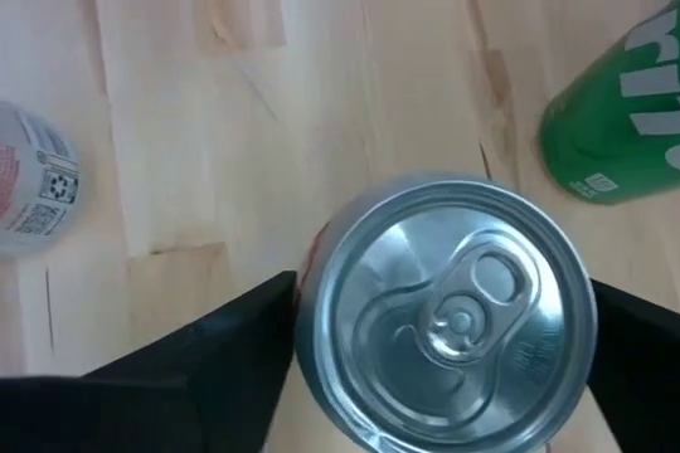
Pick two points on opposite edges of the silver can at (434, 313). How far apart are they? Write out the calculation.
Real span ≈ 5.9 cm
Opposite edges: (300, 313), (595, 313)
Span in the image = 595 - 300 = 295 px
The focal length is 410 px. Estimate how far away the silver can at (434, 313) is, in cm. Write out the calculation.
Depth = focal length * real span / span in the image = 410 * 5.9 / 295 = 8.2 cm
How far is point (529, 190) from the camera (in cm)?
20.9
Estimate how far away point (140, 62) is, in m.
0.197
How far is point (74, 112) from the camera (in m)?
0.191
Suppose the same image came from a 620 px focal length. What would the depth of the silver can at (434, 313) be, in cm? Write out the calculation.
Depth = focal length * real span / span in the image = 620 * 5.9 / 295 = 12.4 cm
